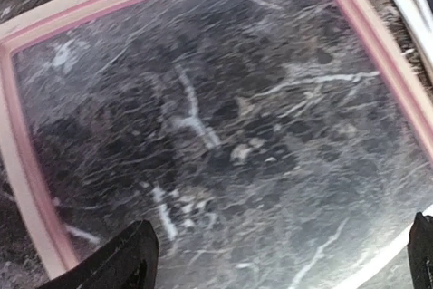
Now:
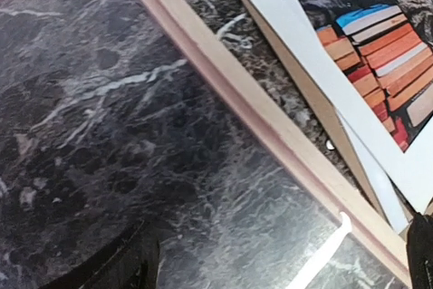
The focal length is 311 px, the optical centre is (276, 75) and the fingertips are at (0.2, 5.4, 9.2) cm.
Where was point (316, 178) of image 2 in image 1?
out of view
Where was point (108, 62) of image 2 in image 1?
[324, 59]
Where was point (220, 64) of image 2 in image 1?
[409, 81]
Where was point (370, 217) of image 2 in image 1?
out of view
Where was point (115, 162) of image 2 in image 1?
[325, 137]
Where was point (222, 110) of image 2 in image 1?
[399, 114]
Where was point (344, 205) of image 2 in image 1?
out of view
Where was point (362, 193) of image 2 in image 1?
out of view
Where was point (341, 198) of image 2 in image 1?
out of view
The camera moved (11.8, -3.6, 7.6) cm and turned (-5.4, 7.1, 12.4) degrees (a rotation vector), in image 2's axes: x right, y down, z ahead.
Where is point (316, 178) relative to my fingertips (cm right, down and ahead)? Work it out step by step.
Match in image 1: out of view, so can't triangulate
Depth by eye ≈ 19.5 cm
Right of the camera ≈ 2.6 cm
Down from the camera ≈ 6.7 cm
Offset = (right, down, depth) - fingertips = (2.6, 6.7, 19.5) - (0.2, 5.4, 9.2) = (2.4, 1.3, 10.3) cm
Would closing now pinch that exact spot? no
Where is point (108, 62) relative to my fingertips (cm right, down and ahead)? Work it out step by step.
Match in image 1: (324, 59)
Lens distortion: too large to triangulate
Depth by eye ≈ 19.3 cm
Right of the camera ≈ -11.6 cm
Down from the camera ≈ -0.9 cm
Offset = (right, down, depth) - fingertips = (-11.6, -0.9, 19.3) - (0.2, 5.4, 9.2) = (-11.8, -6.3, 10.1) cm
Would closing now pinch that exact spot? no
